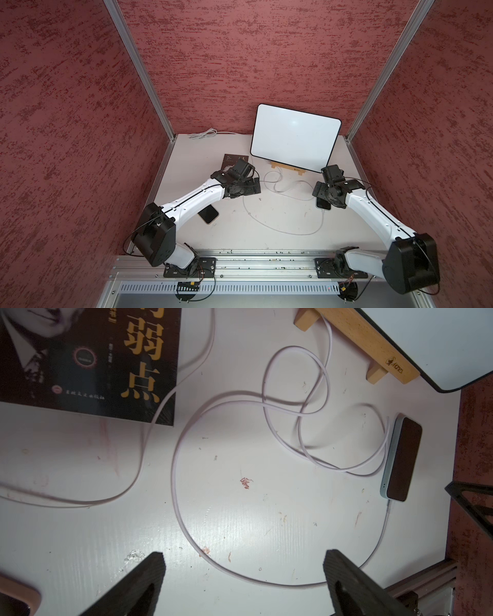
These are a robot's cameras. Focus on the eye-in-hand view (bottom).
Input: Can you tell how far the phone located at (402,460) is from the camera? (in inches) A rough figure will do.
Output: 13 in.
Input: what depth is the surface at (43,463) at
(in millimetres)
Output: 149 mm.
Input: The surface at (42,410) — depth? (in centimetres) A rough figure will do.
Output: 15 cm.
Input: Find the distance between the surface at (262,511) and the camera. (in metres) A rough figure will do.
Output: 0.23 m.
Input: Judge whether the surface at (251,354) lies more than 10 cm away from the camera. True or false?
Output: True.
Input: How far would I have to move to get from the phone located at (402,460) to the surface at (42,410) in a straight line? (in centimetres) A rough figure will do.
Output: 51 cm.
